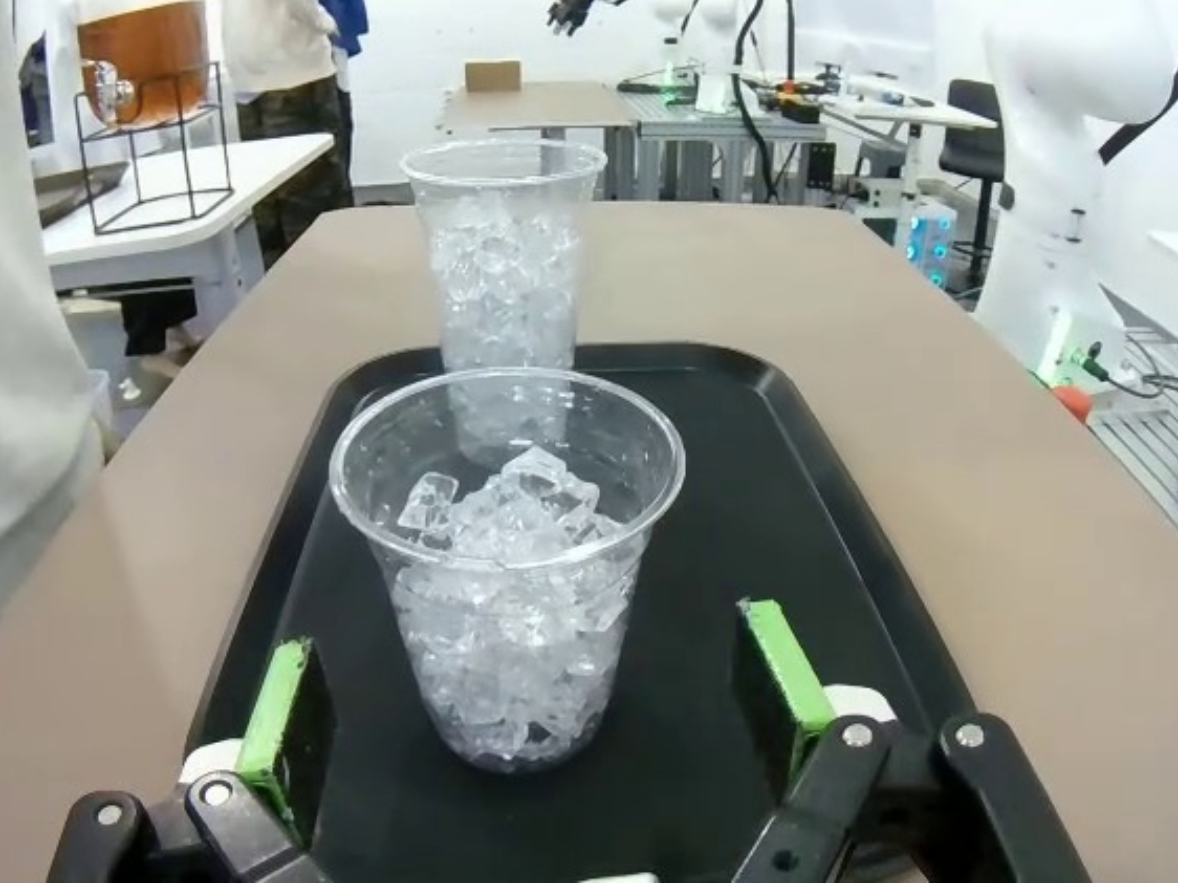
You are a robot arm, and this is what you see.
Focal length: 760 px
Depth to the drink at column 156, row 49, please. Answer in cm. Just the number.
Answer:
68.0
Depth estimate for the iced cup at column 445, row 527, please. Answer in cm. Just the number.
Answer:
22.2
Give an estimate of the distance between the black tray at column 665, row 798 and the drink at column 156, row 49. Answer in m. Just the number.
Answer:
0.828
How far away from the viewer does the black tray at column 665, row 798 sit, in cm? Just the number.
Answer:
22.0
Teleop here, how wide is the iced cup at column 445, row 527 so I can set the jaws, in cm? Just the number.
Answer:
8.2
